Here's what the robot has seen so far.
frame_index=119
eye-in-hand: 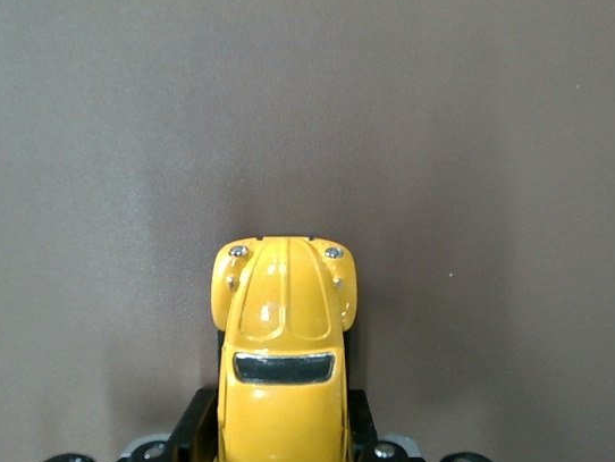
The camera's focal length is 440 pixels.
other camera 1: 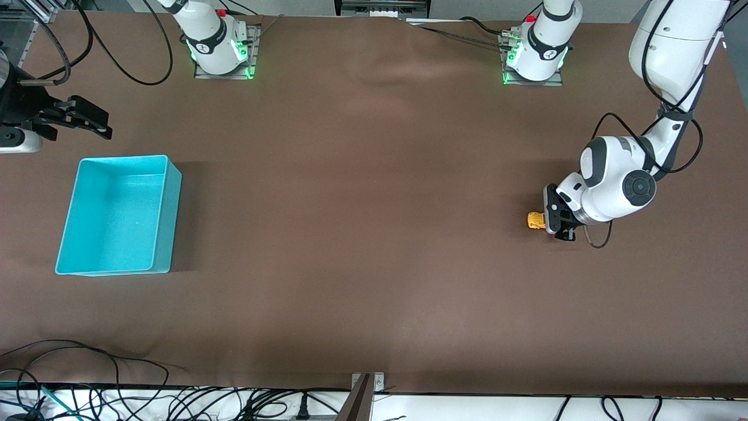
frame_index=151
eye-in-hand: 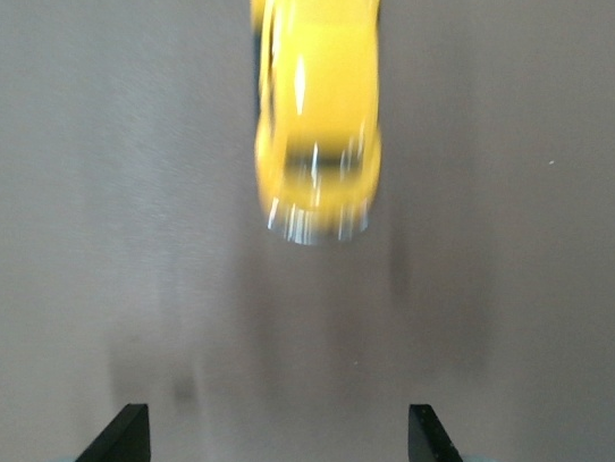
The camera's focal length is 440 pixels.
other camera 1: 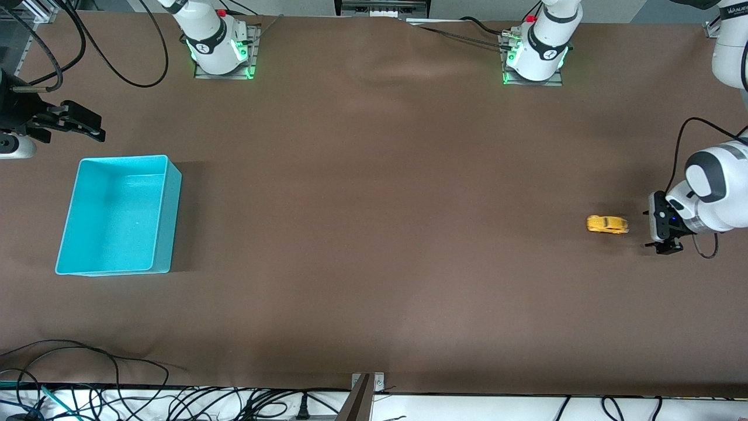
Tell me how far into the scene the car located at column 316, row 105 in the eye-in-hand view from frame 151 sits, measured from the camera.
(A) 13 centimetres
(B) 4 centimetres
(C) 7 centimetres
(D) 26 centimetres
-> A
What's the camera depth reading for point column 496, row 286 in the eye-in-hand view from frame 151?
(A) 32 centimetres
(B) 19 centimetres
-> B
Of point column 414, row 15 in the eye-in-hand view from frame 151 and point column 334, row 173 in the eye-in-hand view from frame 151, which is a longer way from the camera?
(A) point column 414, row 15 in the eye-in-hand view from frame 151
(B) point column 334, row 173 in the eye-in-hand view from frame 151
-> A
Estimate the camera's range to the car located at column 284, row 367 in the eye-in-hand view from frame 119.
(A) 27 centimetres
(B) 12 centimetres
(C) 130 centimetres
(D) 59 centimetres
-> B
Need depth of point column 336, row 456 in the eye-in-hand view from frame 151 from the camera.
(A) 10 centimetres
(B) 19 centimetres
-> B
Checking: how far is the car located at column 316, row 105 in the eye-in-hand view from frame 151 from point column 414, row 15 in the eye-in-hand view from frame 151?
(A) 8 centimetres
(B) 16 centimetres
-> A
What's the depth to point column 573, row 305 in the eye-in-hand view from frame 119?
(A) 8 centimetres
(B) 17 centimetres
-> B
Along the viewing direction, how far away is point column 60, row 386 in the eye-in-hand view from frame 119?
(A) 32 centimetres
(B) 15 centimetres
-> B
